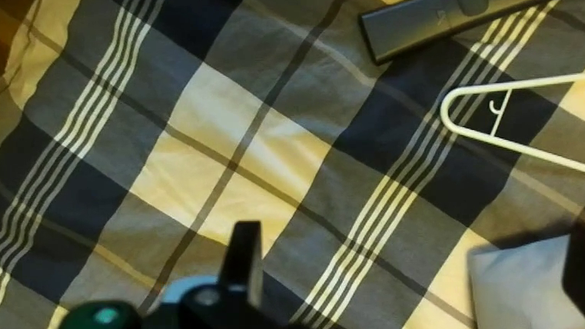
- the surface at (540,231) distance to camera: 54 cm.
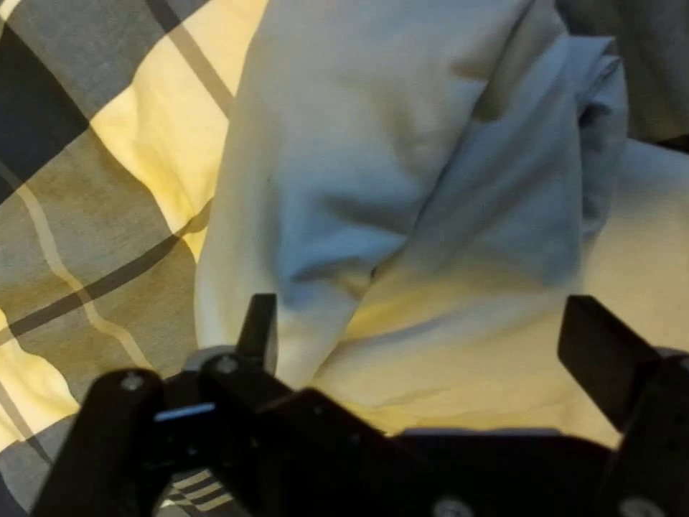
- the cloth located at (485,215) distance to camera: 19 cm.
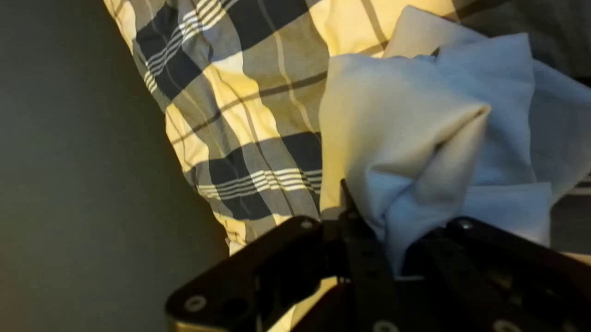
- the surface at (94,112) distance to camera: 87 cm.
